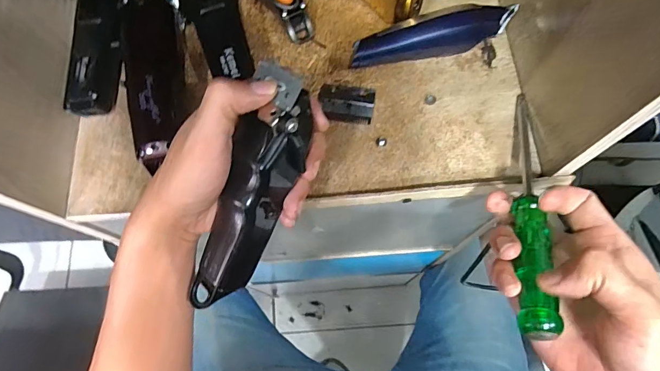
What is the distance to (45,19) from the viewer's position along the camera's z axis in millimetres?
320

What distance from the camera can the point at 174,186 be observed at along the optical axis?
257 mm

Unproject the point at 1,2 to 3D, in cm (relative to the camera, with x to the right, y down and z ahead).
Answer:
(-21.9, -12.2, 27.7)

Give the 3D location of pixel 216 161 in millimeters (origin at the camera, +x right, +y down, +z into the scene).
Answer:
(-69, -15, 251)

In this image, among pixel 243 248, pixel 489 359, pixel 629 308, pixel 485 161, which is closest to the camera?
pixel 629 308

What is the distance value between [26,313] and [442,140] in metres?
1.17

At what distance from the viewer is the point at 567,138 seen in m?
0.29

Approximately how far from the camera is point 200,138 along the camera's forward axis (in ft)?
0.80

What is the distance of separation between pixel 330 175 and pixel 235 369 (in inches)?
15.61

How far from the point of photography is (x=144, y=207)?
27.2 cm

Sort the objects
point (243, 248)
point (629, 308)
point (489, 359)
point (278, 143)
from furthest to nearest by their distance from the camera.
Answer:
point (489, 359), point (243, 248), point (278, 143), point (629, 308)

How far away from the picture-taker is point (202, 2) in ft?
1.14

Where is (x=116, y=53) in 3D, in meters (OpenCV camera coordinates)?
(-0.179, -0.110, 0.348)

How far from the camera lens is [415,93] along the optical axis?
35.2 centimetres

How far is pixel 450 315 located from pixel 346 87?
0.45m

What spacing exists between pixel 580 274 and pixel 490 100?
0.561 feet

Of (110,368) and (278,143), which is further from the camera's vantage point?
(110,368)

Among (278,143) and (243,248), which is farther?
(243,248)

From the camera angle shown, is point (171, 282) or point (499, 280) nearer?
point (499, 280)

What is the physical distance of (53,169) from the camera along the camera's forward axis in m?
0.32

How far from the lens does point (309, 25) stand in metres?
0.37

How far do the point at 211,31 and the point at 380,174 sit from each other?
178mm

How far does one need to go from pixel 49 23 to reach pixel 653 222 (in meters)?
0.88
